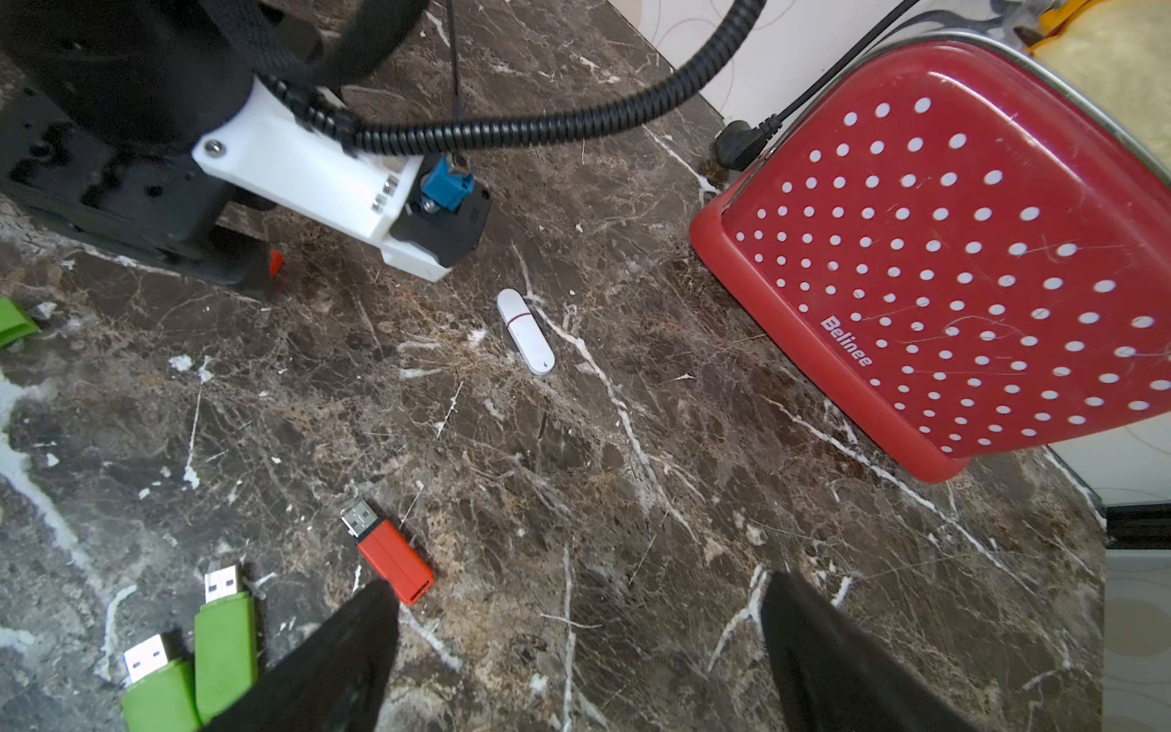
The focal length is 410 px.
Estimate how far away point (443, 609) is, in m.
0.21
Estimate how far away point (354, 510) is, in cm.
20.7
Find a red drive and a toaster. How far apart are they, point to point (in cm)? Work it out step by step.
Red drive: pixel (396, 561), depth: about 20.2 cm
Toaster: pixel (951, 254), depth: about 22.8 cm
Offset in the image plane: about 33.2 cm
Depth offset = 22.8 - 20.2 = 2.6 cm
Total distance = sqrt(offset in the image plane^2 + depth offset^2) = sqrt(33.2^2 + 2.6^2) = 33.3 cm
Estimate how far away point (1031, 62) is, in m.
0.19
